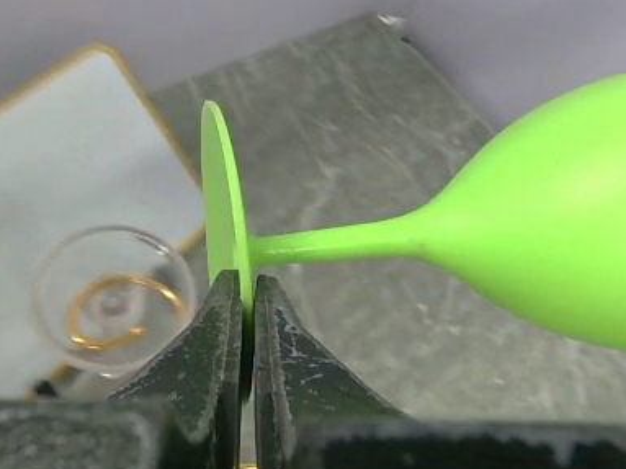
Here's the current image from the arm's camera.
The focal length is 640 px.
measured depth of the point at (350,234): 161 millimeters
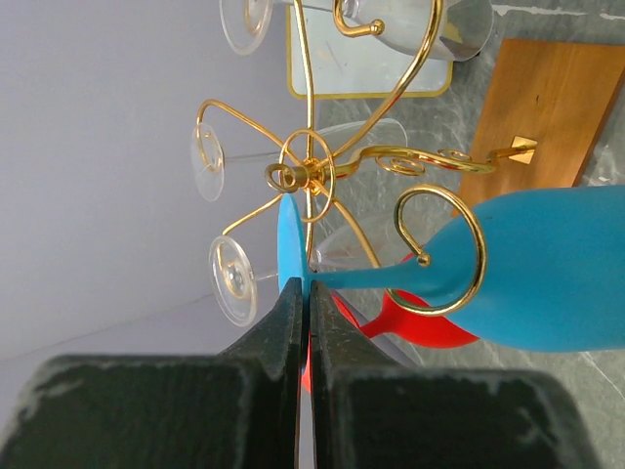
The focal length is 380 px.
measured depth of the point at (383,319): 243 millimeters
